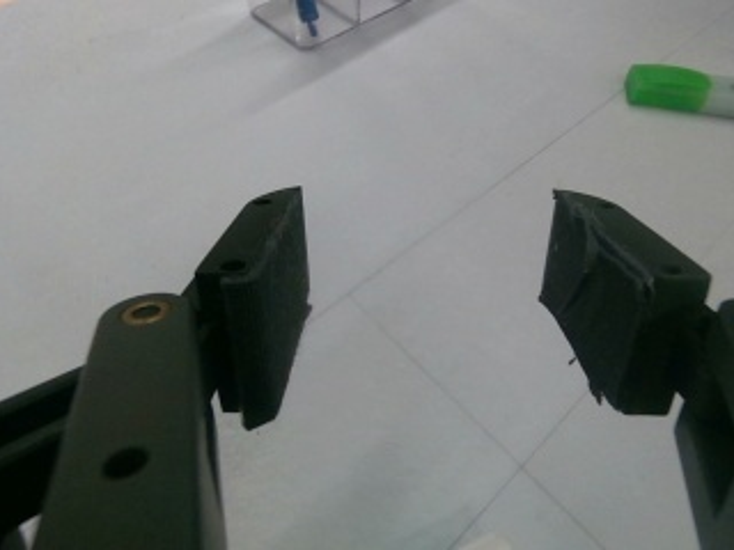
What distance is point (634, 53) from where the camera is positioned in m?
0.303

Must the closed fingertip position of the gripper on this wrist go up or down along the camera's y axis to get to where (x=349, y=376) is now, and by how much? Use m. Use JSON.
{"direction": "down", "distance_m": 0.043}

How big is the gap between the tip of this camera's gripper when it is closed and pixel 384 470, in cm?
9.4

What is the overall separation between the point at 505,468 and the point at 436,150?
156 millimetres

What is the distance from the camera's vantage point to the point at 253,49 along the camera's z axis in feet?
0.977

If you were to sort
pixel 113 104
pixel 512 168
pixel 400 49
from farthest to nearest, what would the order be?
pixel 400 49, pixel 113 104, pixel 512 168

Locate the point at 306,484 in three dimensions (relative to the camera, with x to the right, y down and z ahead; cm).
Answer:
(-2.0, 7.0, 16.6)

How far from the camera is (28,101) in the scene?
0.269 metres

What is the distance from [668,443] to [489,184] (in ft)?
0.441

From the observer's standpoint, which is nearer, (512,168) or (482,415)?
(482,415)

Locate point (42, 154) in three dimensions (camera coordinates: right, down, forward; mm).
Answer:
(-156, -58, 248)

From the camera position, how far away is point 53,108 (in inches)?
10.48

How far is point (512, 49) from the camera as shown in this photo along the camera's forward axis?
0.302 m

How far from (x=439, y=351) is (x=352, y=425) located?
0.044 m

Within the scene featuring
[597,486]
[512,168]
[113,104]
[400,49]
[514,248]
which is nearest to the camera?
[597,486]

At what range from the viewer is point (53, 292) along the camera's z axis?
20.6 cm

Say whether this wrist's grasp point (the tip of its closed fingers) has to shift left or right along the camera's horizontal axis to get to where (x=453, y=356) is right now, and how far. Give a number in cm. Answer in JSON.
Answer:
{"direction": "right", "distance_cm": 2.3}

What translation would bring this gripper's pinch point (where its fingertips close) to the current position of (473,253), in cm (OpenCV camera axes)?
(3.6, -0.5, 11.1)

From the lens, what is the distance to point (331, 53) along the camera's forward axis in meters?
0.296

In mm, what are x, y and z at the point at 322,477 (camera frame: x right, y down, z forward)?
(-15, 68, 167)

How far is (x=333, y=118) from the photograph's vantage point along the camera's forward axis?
10.46 inches

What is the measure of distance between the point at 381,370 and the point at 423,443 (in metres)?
0.031

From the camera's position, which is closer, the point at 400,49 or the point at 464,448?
the point at 464,448

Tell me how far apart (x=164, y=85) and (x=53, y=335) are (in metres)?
0.152

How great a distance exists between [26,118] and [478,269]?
240mm

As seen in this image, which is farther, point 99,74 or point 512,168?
point 99,74

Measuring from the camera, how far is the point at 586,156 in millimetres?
252
